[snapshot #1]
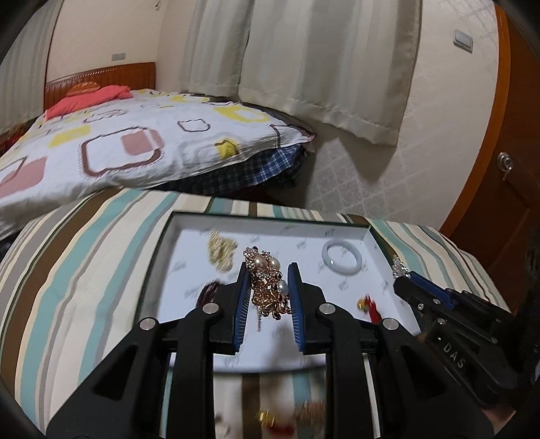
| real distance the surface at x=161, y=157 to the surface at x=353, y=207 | 822 mm |
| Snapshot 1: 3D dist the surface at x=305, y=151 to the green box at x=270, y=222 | 730 mm |
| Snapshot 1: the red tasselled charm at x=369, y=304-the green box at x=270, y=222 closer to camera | the red tasselled charm |
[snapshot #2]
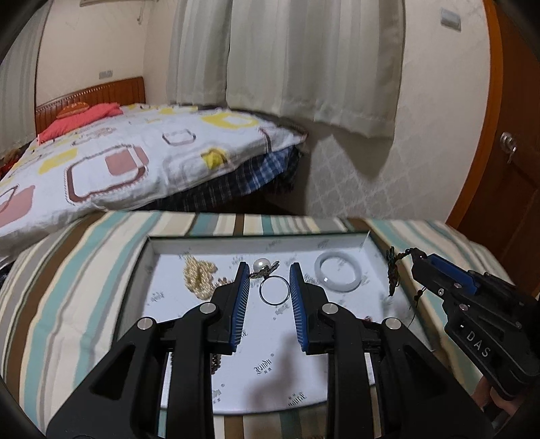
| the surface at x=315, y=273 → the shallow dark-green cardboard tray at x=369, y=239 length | 106 mm |
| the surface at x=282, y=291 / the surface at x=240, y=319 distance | 174 mm |
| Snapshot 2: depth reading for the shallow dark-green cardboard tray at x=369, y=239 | 297 mm |
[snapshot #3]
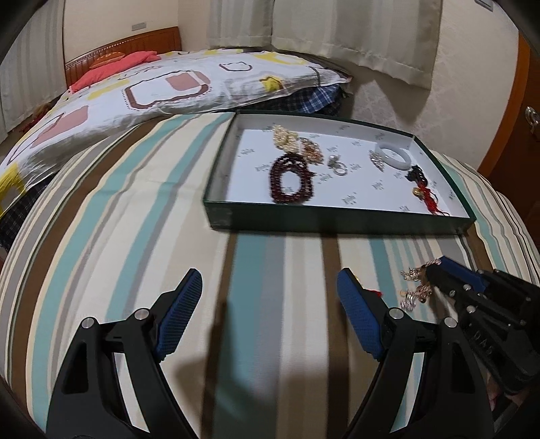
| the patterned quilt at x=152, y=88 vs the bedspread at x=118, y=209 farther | the patterned quilt |
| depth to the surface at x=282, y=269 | 163 mm |
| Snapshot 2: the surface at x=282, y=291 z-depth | 243 mm |
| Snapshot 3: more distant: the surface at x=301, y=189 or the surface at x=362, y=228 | the surface at x=301, y=189 |
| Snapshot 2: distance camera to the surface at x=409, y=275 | 270 mm |
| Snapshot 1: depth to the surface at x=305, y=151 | 944 mm |
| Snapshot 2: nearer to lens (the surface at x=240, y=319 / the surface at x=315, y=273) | the surface at x=240, y=319 |
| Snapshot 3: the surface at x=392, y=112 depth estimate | 727 mm |
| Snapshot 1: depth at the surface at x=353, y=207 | 927 mm |
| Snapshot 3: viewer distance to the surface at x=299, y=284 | 154 mm |
